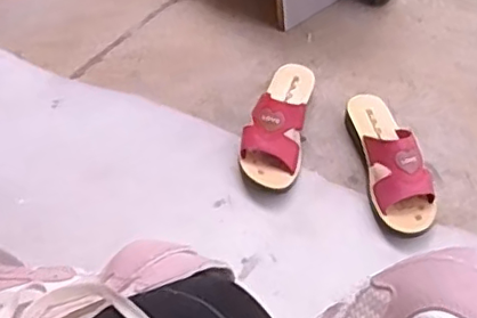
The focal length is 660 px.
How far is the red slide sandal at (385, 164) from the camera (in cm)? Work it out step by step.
Opposite edges: (371, 94), (416, 236)
Actual size: about 20.6 cm
Size in the image = sqrt((416 - 371)^2 + (236 - 94)^2) = 149 px
Distance = focal length * actual size / size in the image = 660 * 20.6 / 149 = 91.2 cm
